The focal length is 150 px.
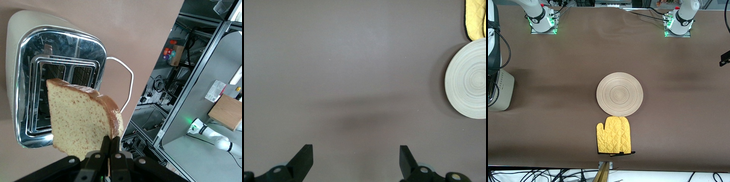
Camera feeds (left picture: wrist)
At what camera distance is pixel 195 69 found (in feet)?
3.734

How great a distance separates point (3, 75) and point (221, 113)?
2312 millimetres

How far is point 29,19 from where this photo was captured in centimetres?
24.6

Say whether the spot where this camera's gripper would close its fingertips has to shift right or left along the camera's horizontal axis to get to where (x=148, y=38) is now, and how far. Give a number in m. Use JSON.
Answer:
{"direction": "right", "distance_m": 0.119}

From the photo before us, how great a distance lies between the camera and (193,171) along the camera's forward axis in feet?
4.514

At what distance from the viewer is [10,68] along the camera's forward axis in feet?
0.854

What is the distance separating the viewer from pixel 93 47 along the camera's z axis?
0.263 meters

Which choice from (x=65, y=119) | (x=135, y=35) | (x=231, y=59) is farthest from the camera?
(x=231, y=59)

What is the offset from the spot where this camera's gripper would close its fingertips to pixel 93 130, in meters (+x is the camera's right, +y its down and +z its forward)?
(-0.021, -0.016, 0.002)

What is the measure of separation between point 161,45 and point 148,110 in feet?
6.392

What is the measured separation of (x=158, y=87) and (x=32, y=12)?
2036 millimetres

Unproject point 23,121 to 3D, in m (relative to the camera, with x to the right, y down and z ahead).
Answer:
(-0.177, 0.053, 0.260)

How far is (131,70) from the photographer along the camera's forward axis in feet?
2.042

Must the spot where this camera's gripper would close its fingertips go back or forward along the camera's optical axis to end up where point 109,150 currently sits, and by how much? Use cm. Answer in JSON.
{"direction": "back", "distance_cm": 3.4}

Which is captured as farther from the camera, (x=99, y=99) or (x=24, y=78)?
(x=24, y=78)

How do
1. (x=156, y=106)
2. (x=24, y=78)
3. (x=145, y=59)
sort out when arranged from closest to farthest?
(x=24, y=78) < (x=145, y=59) < (x=156, y=106)

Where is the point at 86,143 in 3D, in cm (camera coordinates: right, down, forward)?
(-4.3, 6.3, 17.8)

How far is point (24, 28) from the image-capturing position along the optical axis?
219 mm

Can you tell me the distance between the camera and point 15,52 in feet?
0.709

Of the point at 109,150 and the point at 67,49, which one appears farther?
the point at 67,49

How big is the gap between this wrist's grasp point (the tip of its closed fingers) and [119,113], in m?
0.037

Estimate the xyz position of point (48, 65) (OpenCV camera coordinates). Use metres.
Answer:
(-0.124, -0.044, 0.246)

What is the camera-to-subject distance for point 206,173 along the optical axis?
4.551ft

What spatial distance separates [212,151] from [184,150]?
14.41 inches

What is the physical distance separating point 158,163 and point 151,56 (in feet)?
1.955

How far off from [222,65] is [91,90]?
1.532 m

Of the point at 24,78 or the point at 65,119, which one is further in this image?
the point at 24,78
